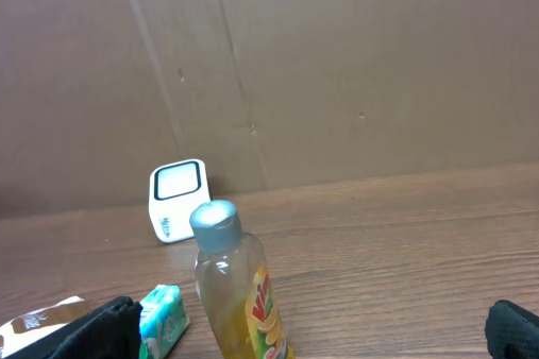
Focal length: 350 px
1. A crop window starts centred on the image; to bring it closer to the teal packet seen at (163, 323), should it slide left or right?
left
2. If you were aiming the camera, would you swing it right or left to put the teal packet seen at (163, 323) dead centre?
left
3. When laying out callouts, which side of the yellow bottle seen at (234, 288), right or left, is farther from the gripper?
left
